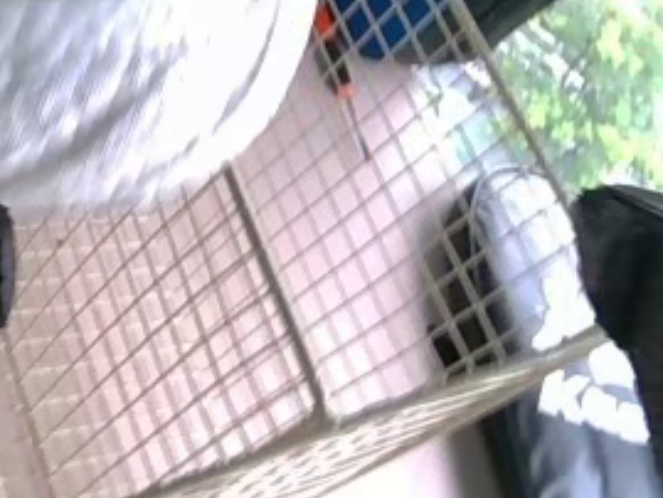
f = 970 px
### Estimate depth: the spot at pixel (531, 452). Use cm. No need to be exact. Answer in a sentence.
The distance between the lens and the spot at pixel (531, 452) is 52 centimetres.

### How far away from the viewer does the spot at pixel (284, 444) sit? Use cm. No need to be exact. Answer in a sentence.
The camera's distance to the spot at pixel (284, 444) comes out to 22 centimetres.

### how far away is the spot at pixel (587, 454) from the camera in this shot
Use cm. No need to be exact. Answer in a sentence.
Looking through the camera, the spot at pixel (587, 454) is about 54 centimetres away.

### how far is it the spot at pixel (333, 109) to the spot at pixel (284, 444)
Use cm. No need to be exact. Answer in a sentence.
The direct distance between the spot at pixel (333, 109) and the spot at pixel (284, 444) works out to 41 centimetres.

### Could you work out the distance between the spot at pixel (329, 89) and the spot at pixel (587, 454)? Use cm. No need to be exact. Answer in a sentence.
In the real scene, the spot at pixel (329, 89) and the spot at pixel (587, 454) are separated by 26 centimetres, point to point.

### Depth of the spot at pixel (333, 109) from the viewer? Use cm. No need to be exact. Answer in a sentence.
The camera's distance to the spot at pixel (333, 109) comes out to 61 centimetres.

